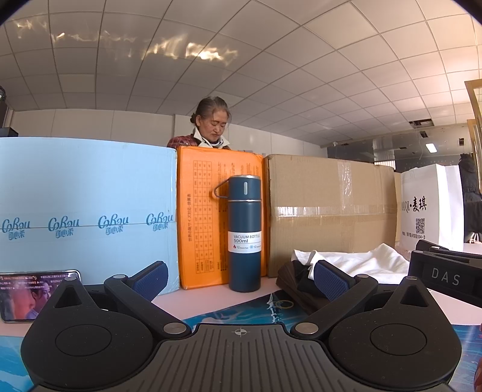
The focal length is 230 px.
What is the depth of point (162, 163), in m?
0.40
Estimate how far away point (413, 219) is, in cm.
54.6
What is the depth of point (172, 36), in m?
1.63
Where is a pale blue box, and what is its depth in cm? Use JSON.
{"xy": [84, 211], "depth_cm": 29.6}
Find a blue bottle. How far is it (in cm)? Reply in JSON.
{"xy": [244, 234], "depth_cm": 43.2}
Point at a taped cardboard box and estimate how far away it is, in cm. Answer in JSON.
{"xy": [331, 211], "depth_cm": 53.4}
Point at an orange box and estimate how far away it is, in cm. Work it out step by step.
Pixel: (208, 217)
Edge pixels: (219, 149), (223, 283)
Size in the image = √((223 − 219)² + (283 − 149)²) = 134 px
Physical size ≈ 29.1 cm
Depth = focal length × physical size / size in the image = 230 × 29.1 / 134 = 49.9 cm
